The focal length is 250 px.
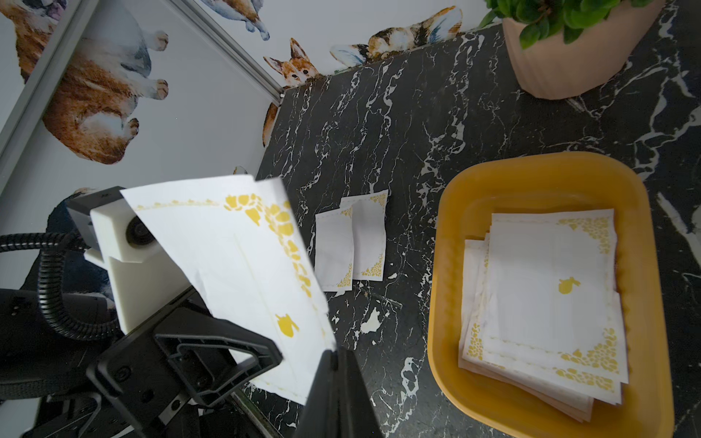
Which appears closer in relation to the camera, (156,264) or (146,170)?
(156,264)

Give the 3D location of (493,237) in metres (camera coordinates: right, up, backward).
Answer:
(0.180, -0.017, -0.288)

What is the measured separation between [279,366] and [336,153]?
1.477 feet

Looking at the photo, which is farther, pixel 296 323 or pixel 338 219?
pixel 338 219

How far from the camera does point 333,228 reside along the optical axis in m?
0.462

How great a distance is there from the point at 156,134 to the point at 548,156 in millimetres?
734

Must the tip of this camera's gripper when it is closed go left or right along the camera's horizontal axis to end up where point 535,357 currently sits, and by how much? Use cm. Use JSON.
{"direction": "right", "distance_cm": 19.2}

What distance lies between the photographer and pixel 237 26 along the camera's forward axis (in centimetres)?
60.1

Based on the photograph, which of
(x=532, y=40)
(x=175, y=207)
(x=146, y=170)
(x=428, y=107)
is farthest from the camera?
(x=146, y=170)

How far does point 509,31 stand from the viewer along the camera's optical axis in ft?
0.858

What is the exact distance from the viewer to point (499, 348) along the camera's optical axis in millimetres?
257

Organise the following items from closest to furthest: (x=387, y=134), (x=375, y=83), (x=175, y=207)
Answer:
(x=175, y=207), (x=387, y=134), (x=375, y=83)

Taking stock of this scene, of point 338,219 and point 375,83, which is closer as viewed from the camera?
point 338,219

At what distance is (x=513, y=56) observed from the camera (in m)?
0.293

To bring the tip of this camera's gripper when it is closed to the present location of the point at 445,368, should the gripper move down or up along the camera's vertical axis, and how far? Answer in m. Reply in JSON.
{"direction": "down", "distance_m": 0.093}

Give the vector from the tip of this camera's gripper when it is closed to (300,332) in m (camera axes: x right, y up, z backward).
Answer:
(-0.019, 0.002, -0.019)

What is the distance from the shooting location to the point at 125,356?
13.5 cm

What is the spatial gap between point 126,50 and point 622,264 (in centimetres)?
85.9

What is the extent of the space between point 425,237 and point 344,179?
0.670ft

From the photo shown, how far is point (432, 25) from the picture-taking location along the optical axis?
0.455 m

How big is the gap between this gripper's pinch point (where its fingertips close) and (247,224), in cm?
6.2

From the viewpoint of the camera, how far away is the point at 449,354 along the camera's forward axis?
26.9cm

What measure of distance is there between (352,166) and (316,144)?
5.47 inches

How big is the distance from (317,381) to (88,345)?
201 millimetres

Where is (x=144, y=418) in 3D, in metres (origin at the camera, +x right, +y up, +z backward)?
(-0.114, -0.107, -0.142)

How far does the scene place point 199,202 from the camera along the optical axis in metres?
0.103

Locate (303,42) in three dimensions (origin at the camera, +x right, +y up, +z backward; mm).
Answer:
(-87, 400, -585)
